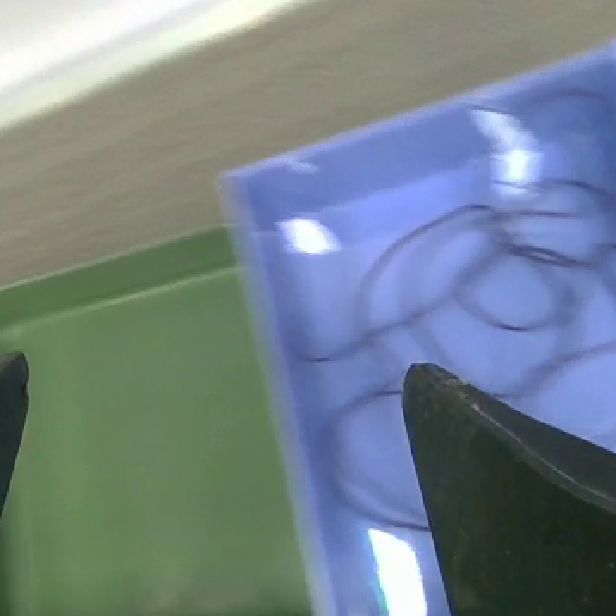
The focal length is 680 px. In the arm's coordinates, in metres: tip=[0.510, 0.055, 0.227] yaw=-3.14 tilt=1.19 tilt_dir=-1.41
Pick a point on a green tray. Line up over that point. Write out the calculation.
Green tray: pixel (147, 563)
Spot straight below the gripper: (364, 442)
Gap right in the image ≈ -0.115 m
Gap up in the image ≈ -0.059 m
Image right, in the arm's axes = (cos(yaw), sin(yaw)) = (cos(-3.14), sin(-3.14)) = (-1.000, -0.002)
Image up, in the arm's axes = (-sin(yaw), cos(yaw)) = (0.002, -1.000)
Move = gap right · image right + gap up · image up = -0.115 · (-1.000, -0.002) + (-0.059) · (0.002, -1.000) = (0.115, 0.059) m
Goal = tip + move = (0.510, 0.055) + (0.115, 0.059) = (0.625, 0.114) m
Length of the move = √(0.115² + 0.059²) = 0.129 m
Lined up before the move (within 0.02 m)? 0.129 ≥ 0.02, so no
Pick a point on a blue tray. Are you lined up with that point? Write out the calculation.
Blue tray: pixel (510, 233)
Spot straight below the gripper: (364, 442)
Gap right in the image ≈ 0.074 m
Gap up in the image ≈ 0.096 m
Image right, in the arm's axes = (cos(yaw), sin(yaw)) = (cos(-3.14), sin(-3.14)) = (-1.000, -0.002)
Image up, in the arm's axes = (-sin(yaw), cos(yaw)) = (0.002, -1.000)
Move = gap right · image right + gap up · image up = 0.074 · (-1.000, -0.002) + 0.096 · (0.002, -1.000) = (-0.074, -0.096) m
Goal = tip + move = (0.510, 0.055) + (-0.074, -0.096) = (0.436, -0.041) m
Length of the move = √((-0.074)² + (-0.096)²) = 0.121 m
Lined up (within 0.02 m)? 0.121 ≥ 0.02, so no
